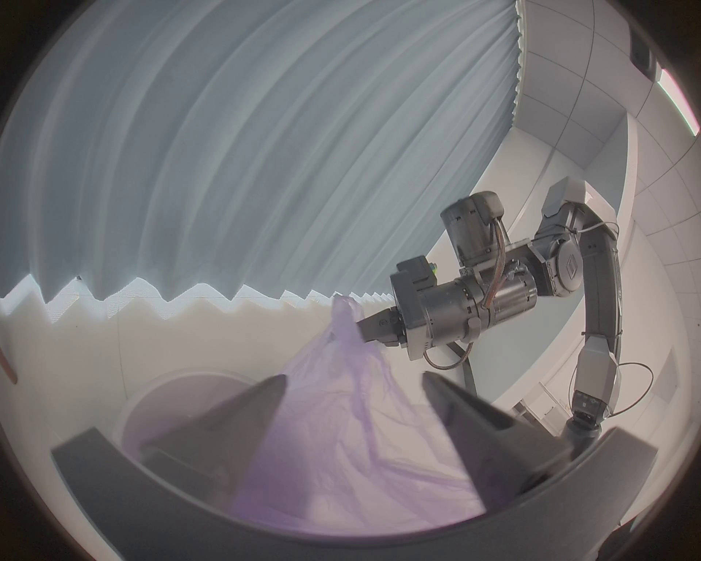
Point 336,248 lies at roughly 874 millimetres from the camera.
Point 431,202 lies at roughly 1222 millimetres from the camera.
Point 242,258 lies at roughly 552 millimetres from the camera.
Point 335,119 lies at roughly 425 millimetres from the camera.
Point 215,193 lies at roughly 398 millimetres from the camera.
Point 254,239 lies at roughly 533 millimetres from the camera.
